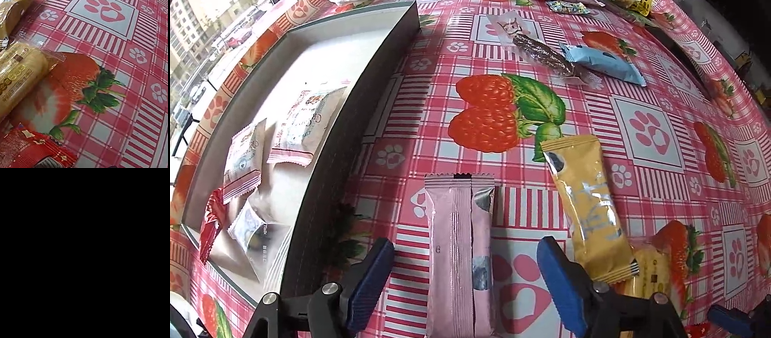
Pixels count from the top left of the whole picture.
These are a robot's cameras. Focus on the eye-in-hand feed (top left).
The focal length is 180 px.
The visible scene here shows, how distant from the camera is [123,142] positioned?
4.90 inches

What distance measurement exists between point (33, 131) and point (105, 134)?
5.0cm

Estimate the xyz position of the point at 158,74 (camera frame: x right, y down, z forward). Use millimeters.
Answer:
(72, -11, 165)

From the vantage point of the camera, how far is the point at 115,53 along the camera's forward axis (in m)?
0.165

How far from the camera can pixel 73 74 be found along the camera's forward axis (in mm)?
144

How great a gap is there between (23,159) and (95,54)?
0.344ft

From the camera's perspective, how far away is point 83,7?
18.9 cm

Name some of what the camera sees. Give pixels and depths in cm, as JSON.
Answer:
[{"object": "yellow roll packet", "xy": [0, 86], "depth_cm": 11.1}]

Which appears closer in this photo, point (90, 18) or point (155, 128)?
point (155, 128)

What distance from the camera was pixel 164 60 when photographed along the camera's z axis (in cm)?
17.6

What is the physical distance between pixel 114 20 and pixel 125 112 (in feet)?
0.335

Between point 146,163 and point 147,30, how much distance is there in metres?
0.137

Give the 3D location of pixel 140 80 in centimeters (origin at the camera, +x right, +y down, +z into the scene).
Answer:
(5.0, -0.5, 15.5)

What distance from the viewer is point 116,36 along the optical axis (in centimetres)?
17.7

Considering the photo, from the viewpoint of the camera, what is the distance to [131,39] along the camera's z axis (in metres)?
0.180

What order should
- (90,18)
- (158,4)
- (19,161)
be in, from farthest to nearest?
1. (158,4)
2. (90,18)
3. (19,161)

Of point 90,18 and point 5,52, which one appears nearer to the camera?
point 5,52

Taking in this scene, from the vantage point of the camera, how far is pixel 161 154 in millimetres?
127
